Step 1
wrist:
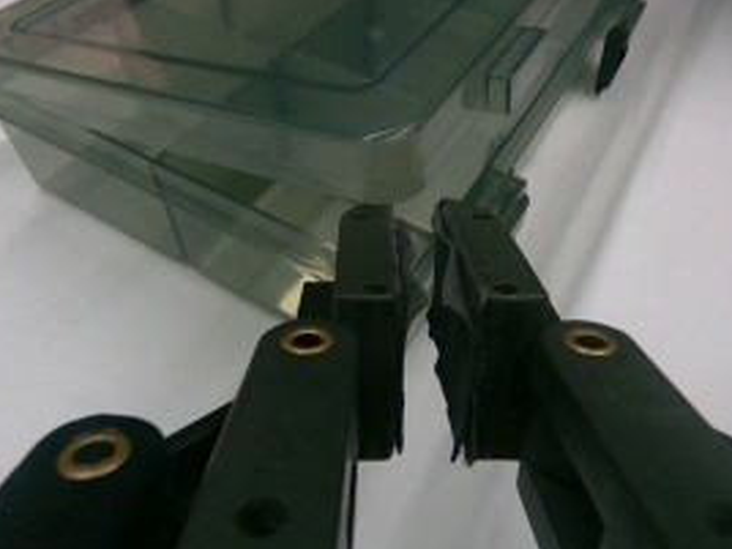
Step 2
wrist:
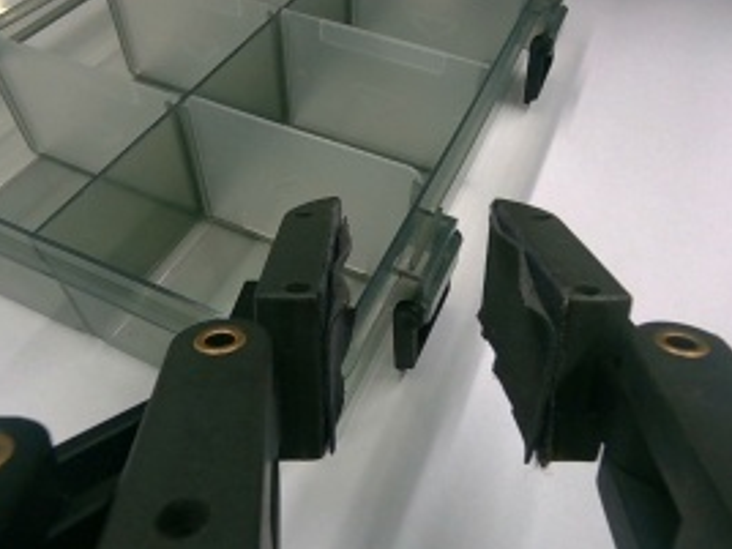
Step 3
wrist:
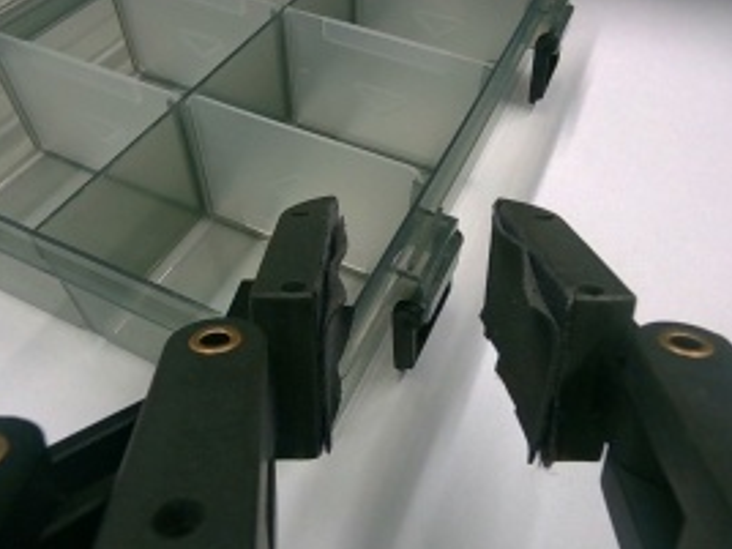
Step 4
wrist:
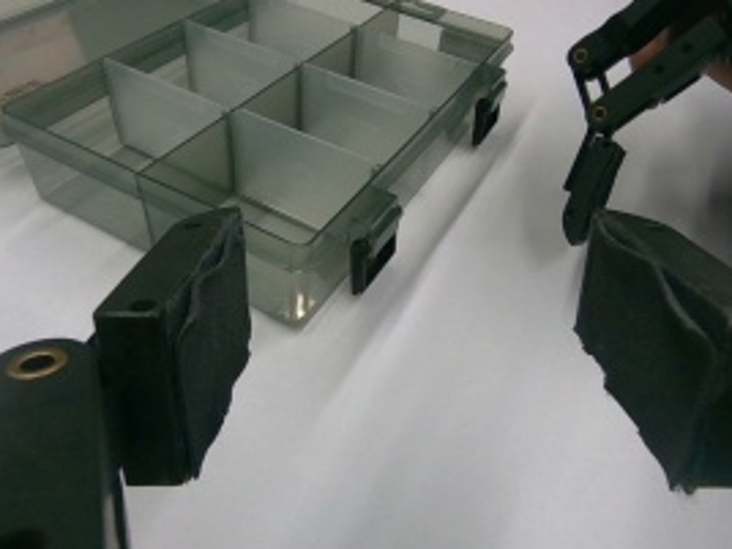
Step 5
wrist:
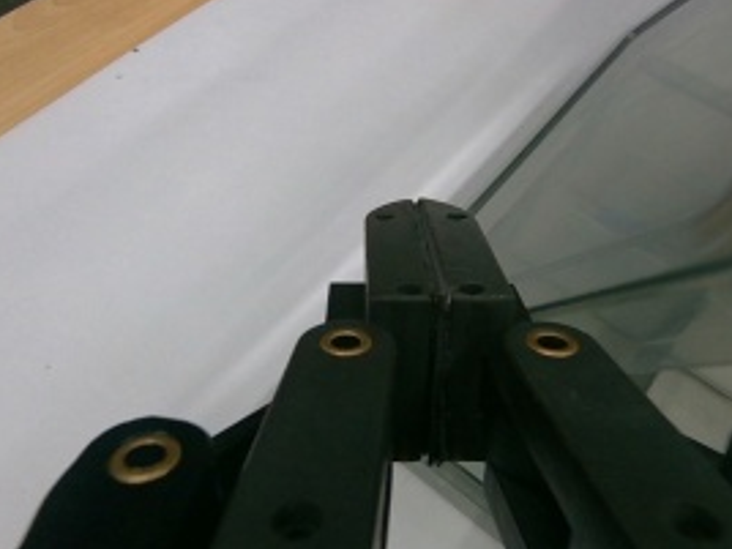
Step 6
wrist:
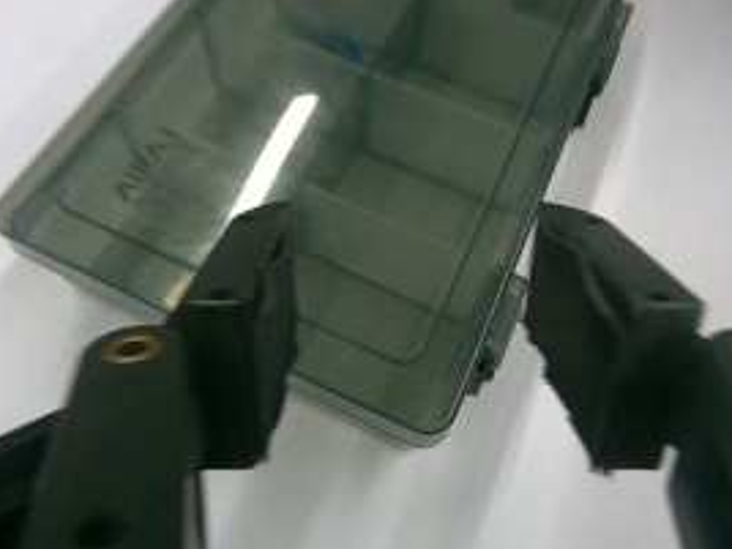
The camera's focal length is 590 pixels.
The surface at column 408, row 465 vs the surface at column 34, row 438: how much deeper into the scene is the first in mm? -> 111 millimetres
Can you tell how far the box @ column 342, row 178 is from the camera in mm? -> 220 millimetres
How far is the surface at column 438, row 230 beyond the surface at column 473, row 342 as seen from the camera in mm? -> 67 millimetres
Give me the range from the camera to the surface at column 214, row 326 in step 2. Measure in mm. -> 68 millimetres
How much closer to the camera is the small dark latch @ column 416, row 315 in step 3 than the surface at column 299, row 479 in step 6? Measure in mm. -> 54 millimetres
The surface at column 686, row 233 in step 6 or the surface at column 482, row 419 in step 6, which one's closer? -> the surface at column 482, row 419 in step 6
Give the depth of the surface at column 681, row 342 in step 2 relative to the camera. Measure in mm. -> 66 millimetres
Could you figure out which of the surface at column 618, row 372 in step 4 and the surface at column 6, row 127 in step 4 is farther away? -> the surface at column 6, row 127 in step 4
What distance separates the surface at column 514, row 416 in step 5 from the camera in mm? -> 74 millimetres
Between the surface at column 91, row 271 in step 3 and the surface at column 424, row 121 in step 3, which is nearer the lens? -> the surface at column 91, row 271 in step 3
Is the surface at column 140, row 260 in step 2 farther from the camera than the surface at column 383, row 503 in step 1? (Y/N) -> Y
